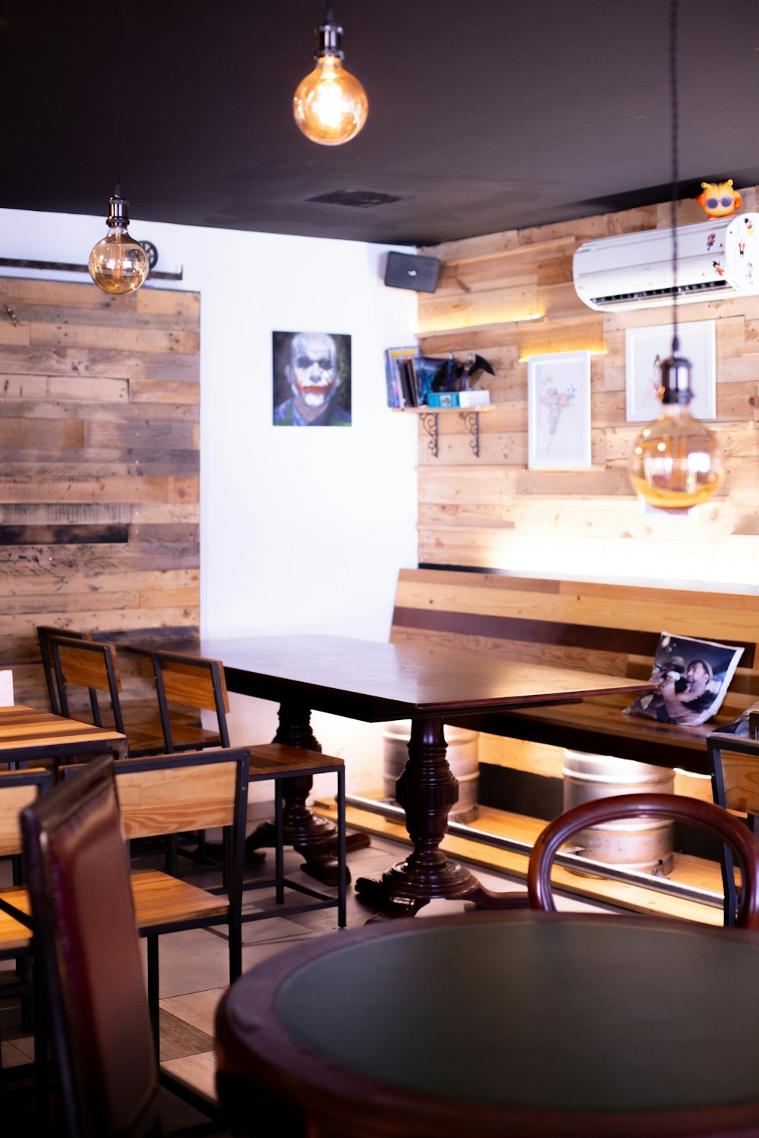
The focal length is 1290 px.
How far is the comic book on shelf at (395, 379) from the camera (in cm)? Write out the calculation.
Edge pixels: (399, 347), (402, 409)
True size ≈ 30.8 cm
Apparent size = √((402 − 399)² + (409 − 347)²) = 62 px
Depth = focal length × true size / apparent size = 1290 × 30.8 / 62 = 640.8 cm
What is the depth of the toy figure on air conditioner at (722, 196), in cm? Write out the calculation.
Edge pixels: (696, 199), (742, 199)
True size ≈ 17.3 cm
Apparent size = 742 − 696 = 46 px
Depth = focal length × true size / apparent size = 1290 × 17.3 / 46 = 485.2 cm
